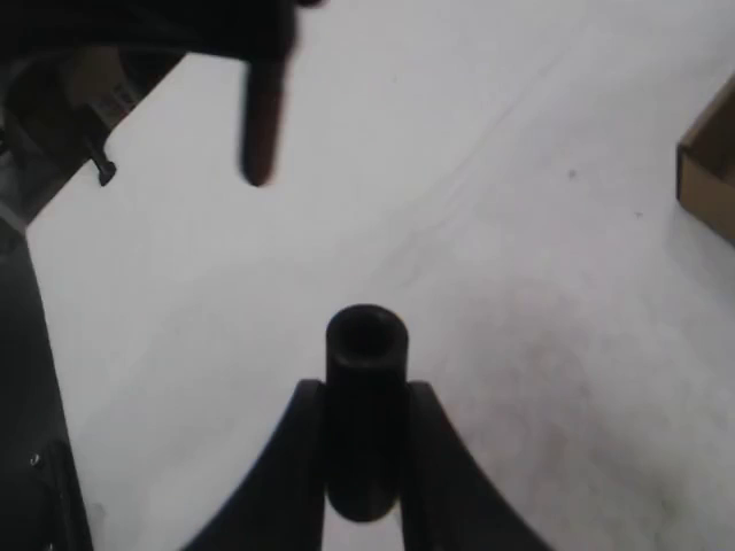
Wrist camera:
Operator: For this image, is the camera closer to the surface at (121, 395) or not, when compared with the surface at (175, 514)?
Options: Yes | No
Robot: No
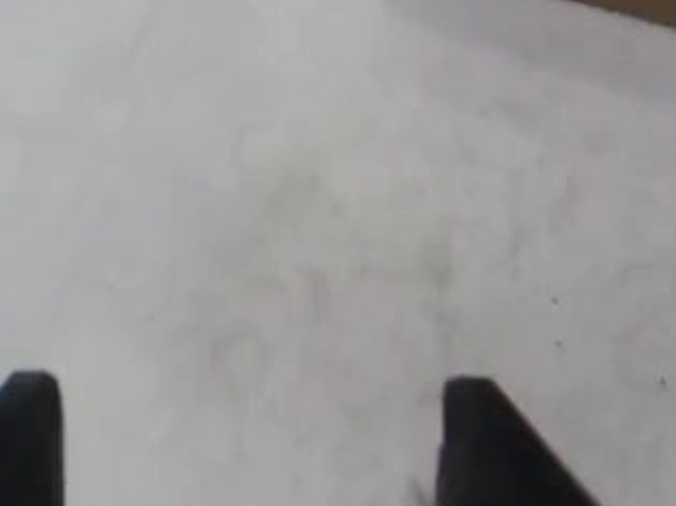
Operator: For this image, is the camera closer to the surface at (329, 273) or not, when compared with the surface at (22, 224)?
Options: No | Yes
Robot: Yes
